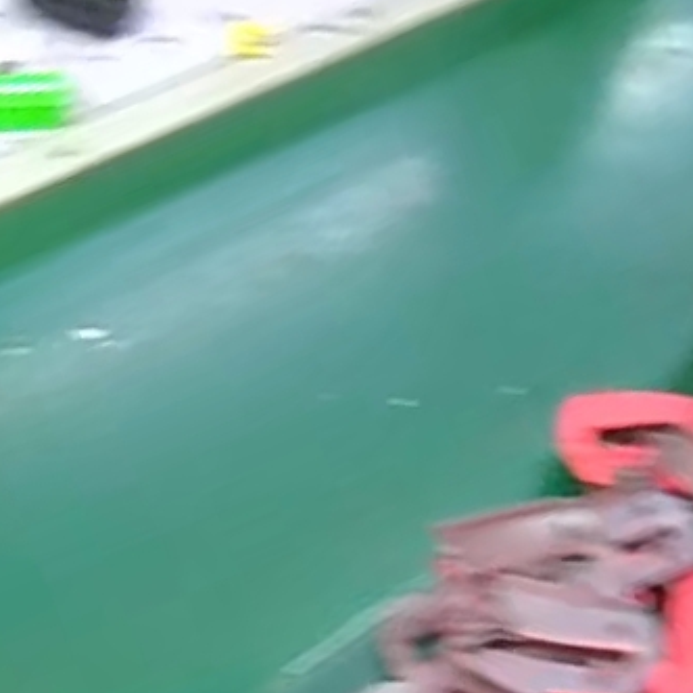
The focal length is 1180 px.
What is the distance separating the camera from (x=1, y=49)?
90.7 centimetres

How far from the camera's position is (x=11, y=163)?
78.4 centimetres

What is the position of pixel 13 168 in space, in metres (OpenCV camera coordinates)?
(-0.223, -0.119, 0.782)

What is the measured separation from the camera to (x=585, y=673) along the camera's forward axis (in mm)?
493

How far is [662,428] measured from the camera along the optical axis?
0.599 meters

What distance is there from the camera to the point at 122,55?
0.898m

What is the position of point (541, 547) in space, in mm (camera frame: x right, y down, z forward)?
(87, 92, 543)

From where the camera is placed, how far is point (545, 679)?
19.47 inches

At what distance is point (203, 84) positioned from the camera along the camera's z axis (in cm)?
87.3

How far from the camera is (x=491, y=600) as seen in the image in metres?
0.523

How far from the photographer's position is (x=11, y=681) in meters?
1.031
